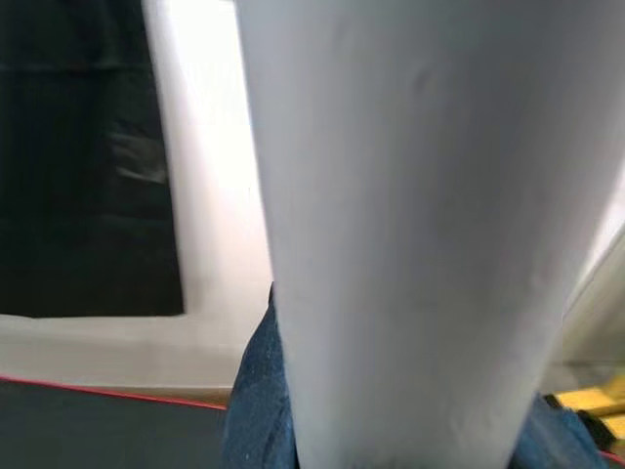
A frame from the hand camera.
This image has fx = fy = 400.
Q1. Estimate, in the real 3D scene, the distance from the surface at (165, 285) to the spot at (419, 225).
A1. 57.1 cm

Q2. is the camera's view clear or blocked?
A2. mostly blocked

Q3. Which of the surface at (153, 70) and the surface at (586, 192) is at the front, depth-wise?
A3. the surface at (586, 192)

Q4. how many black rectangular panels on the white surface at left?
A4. just one

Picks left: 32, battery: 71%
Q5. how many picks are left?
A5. There are 32 picks left.

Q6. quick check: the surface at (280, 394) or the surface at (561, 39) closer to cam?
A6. the surface at (561, 39)

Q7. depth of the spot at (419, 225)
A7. 4.6 cm

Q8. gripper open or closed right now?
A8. Can't tell, I don't see clear gripper jaws in this view.

